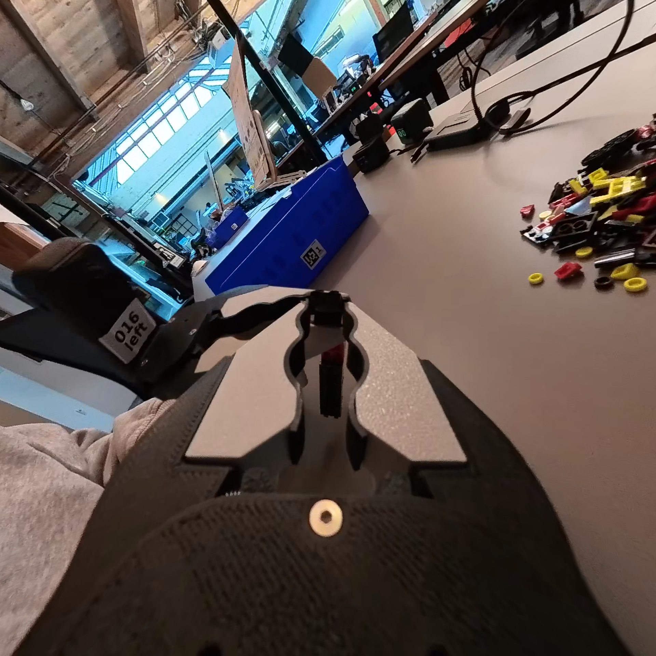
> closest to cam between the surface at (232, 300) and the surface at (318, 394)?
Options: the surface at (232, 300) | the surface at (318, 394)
the surface at (232, 300)
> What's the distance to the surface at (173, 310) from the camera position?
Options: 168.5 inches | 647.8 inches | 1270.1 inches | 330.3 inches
168.5 inches
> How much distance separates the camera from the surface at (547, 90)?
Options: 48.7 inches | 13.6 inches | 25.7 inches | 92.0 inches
13.6 inches
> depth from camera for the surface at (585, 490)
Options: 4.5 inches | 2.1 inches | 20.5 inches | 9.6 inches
4.5 inches
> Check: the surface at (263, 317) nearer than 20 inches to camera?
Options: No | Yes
Yes
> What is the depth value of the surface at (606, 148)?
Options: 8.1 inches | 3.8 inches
8.1 inches
